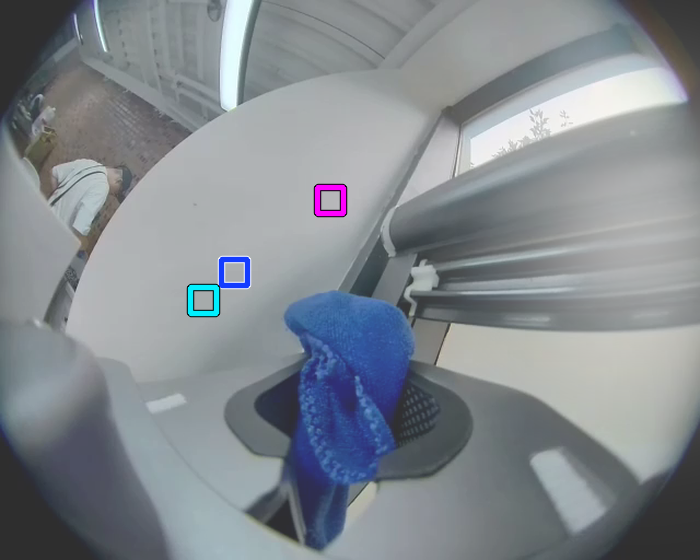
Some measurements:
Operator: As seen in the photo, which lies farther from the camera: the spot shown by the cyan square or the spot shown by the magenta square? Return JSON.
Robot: {"result": "spot shown by the magenta square"}
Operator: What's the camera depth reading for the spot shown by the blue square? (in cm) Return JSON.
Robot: {"result_cm": 15.0}
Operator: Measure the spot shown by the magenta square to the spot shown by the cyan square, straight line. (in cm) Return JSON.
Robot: {"result_cm": 19.0}
